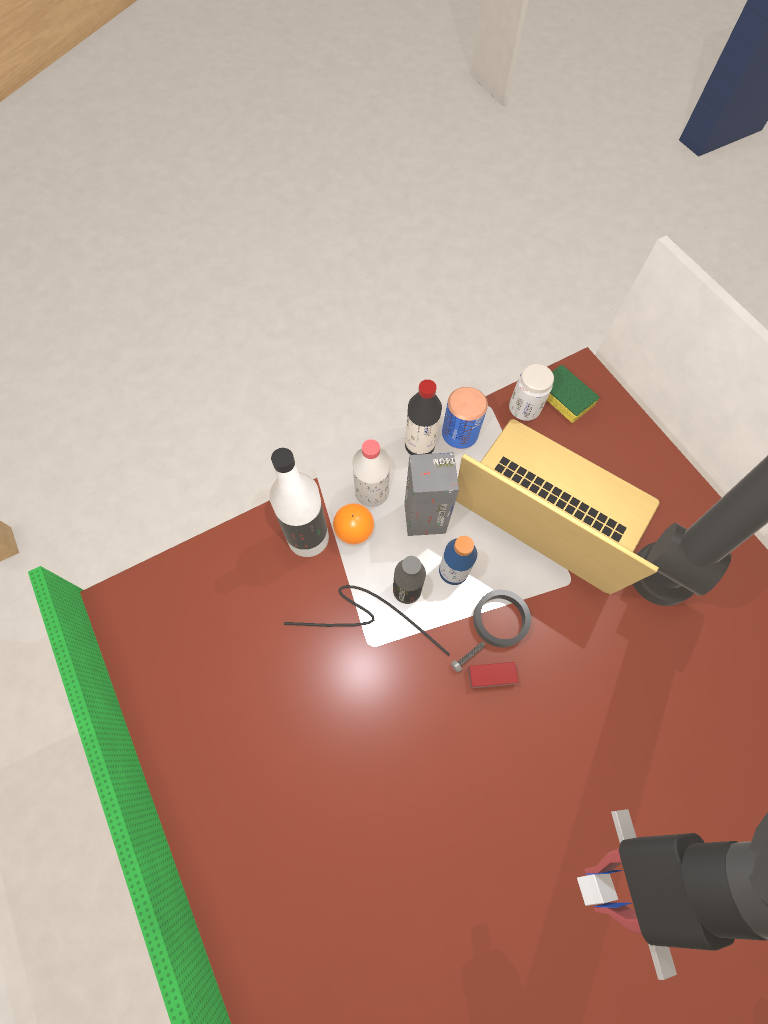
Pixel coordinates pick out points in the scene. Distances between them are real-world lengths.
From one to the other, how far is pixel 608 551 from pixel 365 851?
574mm

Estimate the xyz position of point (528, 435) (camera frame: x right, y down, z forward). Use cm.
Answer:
(28.8, -15.2, 109.3)

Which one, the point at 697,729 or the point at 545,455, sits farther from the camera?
the point at 545,455

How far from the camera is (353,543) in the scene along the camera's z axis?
38.39 inches

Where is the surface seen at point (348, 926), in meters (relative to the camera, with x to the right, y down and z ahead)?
(-0.050, 0.588, 0.778)

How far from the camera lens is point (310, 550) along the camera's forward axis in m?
0.971

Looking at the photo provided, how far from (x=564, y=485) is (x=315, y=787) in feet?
2.252

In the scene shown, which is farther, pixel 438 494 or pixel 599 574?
pixel 599 574

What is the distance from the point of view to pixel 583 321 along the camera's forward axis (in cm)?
241.2

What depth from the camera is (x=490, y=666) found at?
2.958 ft

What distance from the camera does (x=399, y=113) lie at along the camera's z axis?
2.989m

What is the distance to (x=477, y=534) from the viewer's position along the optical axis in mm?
1020

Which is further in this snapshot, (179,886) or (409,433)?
(409,433)

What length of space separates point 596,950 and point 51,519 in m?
2.046

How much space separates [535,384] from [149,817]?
3.134ft

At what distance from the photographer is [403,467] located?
1075mm

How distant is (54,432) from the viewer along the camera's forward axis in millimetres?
2159

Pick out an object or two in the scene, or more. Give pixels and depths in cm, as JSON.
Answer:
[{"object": "laptop", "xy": [567, 492], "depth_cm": 104.3}]
